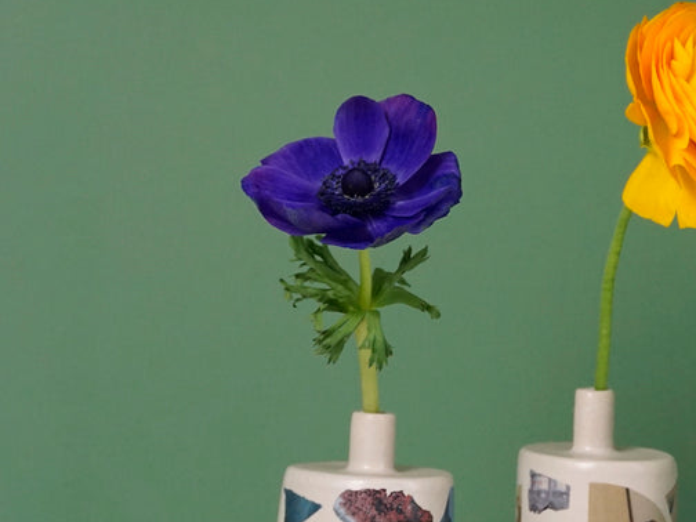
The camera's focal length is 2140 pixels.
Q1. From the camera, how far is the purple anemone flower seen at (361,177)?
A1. 75.3 centimeters

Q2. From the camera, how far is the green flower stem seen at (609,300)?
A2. 79.6 centimeters

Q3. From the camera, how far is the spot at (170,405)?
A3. 92.0 centimeters

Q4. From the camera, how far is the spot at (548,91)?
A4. 97.7 centimeters

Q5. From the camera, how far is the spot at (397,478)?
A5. 75.5 centimeters

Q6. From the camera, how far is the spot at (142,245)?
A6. 91.2 centimeters

